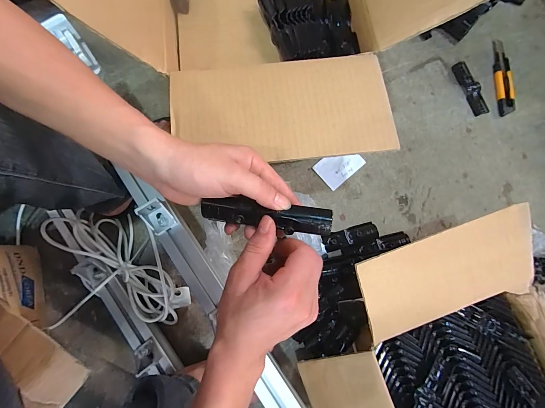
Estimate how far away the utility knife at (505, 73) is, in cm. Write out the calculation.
Edges: (498, 40), (507, 114)
Actual span across the view ≈ 16.9 cm
Apparent span = √((507 − 498)² + (114 − 40)²) = 75 px
Focal length ≈ 290 px
Depth = focal length × actual span / apparent span = 290 × 16.9 / 75 = 65.3 cm
